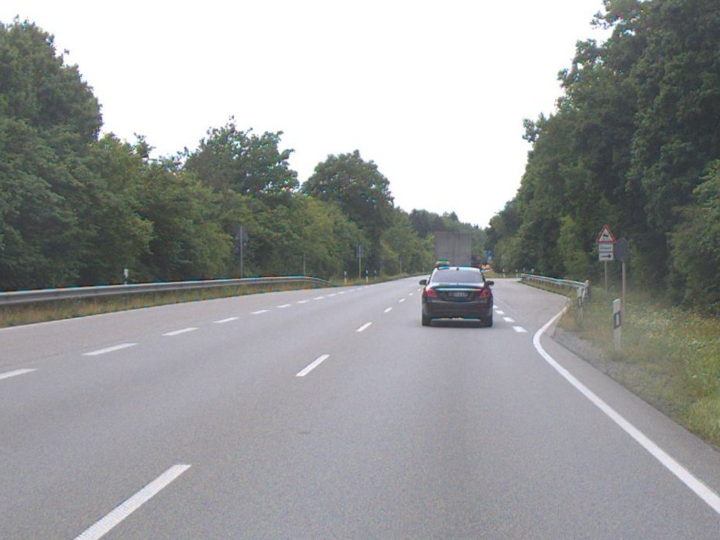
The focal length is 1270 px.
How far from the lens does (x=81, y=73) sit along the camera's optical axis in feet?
168

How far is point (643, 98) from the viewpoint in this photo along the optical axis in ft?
158

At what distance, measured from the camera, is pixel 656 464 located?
31.9ft

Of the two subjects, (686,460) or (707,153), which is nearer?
(686,460)

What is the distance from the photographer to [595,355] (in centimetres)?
2239

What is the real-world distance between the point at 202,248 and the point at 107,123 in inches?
518

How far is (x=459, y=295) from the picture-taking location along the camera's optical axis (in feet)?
100

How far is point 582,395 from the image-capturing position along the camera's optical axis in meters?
15.0

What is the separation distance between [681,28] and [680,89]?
2.10 meters

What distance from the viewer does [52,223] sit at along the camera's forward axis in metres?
43.9

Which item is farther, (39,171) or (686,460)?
(39,171)

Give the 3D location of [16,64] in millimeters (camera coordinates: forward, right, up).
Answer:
(45165, -11875, 6802)

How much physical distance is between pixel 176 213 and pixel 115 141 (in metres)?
9.13

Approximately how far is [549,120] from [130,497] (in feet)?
232

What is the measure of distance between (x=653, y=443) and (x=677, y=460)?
908mm

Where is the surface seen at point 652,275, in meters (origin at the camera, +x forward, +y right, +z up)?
(55.81, 13.03, -0.21)

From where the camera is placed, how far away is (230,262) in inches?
2987

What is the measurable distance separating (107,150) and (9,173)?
50.6 feet

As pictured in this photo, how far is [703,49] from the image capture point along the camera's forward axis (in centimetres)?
4411

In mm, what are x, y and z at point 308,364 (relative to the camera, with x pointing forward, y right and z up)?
(19363, -771, -1362)
